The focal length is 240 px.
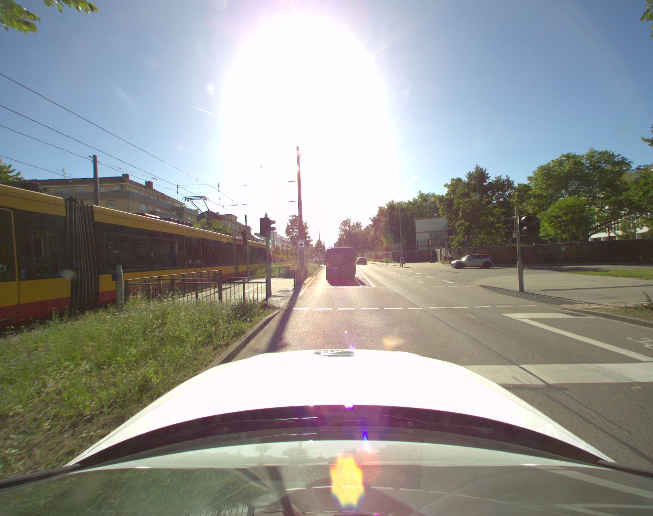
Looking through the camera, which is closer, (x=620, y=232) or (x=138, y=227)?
(x=138, y=227)

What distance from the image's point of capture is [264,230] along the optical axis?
9692mm

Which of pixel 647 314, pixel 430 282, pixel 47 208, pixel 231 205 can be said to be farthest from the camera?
pixel 231 205

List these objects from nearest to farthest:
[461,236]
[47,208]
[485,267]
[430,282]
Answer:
[47,208] < [430,282] < [485,267] < [461,236]

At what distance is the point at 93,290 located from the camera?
23.5 feet

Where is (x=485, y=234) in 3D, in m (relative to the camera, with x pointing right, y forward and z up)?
(21.16, 33.40, 3.02)

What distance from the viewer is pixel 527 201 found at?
4707cm

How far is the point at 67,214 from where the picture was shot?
661 cm

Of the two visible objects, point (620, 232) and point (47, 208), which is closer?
point (47, 208)

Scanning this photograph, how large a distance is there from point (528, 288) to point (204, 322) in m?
12.3

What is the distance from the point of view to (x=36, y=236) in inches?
235

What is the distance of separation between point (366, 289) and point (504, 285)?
6.47m

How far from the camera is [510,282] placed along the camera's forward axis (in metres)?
12.9

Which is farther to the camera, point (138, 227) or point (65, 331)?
point (138, 227)

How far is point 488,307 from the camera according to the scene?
7237 mm

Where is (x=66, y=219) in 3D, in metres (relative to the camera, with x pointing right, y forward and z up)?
(-7.04, 6.50, 0.96)

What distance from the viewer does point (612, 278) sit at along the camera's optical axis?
13.0 m

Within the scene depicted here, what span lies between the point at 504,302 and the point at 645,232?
3589 centimetres

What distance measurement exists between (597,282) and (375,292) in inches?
418

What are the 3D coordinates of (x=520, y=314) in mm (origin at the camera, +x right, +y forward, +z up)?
(4863, 6286, -1475)

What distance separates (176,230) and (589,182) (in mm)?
59609

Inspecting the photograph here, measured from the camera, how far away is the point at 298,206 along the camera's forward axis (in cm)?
1829

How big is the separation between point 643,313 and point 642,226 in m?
35.1
